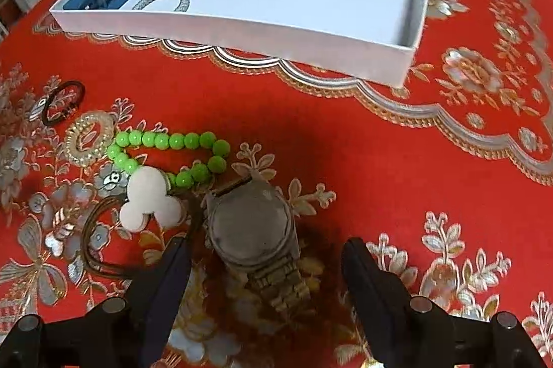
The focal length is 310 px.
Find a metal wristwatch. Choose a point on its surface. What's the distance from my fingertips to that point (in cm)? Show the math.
Where the fingertips would meet: pixel (264, 250), depth ~ 12.9 cm
Metal wristwatch: pixel (251, 222), depth ~ 12.1 cm
Ahead = object depth - fingertip depth = 12.1 - 12.9 = -0.8 cm
Right of the fingertips ~ -0.5 cm
Down from the fingertips ~ -1.4 cm
Total distance = sqrt(ahead**2 + right**2 + down**2) = sqrt((-0.8)**2 + (-0.5)**2 + (-1.4)**2) = 1.7 cm
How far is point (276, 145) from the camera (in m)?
0.165
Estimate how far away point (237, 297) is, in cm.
13.2
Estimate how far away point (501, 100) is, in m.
0.159
